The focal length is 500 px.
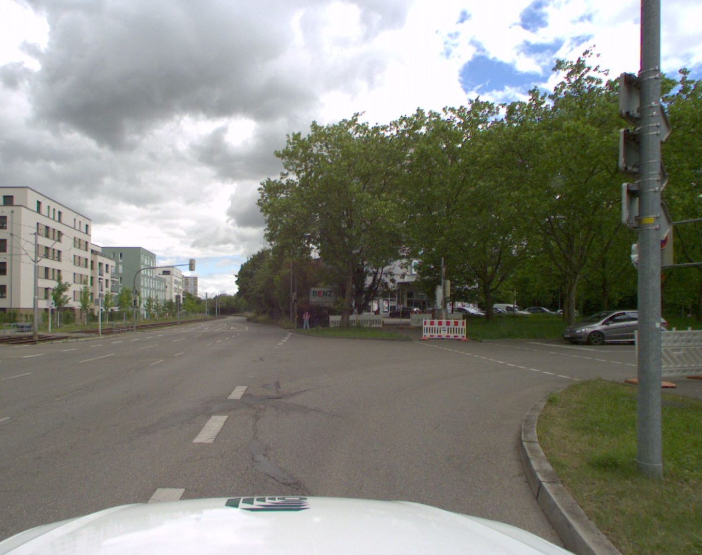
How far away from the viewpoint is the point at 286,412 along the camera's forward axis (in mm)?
7351

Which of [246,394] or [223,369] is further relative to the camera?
[223,369]

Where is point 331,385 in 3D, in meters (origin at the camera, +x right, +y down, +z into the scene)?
(-0.46, 2.17, 10.14)

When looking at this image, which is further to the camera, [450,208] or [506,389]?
[450,208]

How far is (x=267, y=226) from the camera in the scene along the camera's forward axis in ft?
111

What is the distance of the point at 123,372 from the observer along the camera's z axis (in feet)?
39.3

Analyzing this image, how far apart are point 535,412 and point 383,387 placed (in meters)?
3.40

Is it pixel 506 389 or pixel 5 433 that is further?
pixel 506 389

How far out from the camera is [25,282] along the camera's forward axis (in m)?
57.3

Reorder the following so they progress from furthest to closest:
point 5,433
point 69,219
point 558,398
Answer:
point 69,219 → point 558,398 → point 5,433

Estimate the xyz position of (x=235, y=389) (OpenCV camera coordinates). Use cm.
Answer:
(-226, 214, 933)

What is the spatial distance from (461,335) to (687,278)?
37464 mm

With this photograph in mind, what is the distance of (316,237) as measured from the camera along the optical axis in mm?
38820

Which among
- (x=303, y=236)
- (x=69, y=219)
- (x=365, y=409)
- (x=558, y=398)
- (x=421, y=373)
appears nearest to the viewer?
(x=365, y=409)

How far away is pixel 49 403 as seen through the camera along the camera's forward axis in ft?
24.9

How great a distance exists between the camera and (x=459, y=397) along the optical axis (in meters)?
9.05

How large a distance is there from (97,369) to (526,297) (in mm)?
55146

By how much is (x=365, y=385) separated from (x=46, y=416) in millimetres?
5998

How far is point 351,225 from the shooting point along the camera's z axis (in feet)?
123

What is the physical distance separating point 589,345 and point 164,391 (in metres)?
19.9

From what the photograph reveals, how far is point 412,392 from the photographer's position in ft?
30.9

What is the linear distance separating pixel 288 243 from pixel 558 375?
22.4 m

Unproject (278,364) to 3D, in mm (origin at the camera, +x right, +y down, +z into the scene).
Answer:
(-2162, 2499, 14337)
